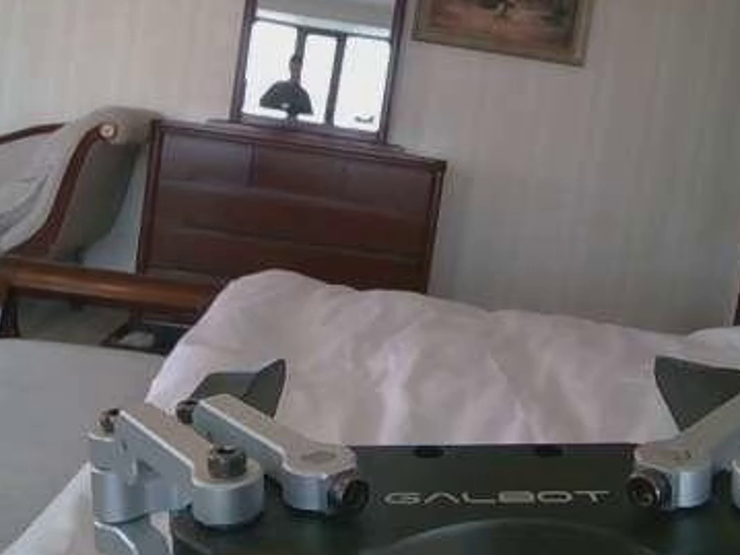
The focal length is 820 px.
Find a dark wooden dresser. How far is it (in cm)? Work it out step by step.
Position in the image: (244, 199)
Edges: (147, 194), (433, 229)
Span in pixels = √((433 − 147)² + (229 − 194)²) = 288 px
True span ≈ 113.0 cm
Depth = focal length × true span ÷ span in pixels = 820 × 113.0 ÷ 288 = 321.7 cm
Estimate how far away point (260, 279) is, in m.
1.616
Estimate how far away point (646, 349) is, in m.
1.591
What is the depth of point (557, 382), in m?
1.278
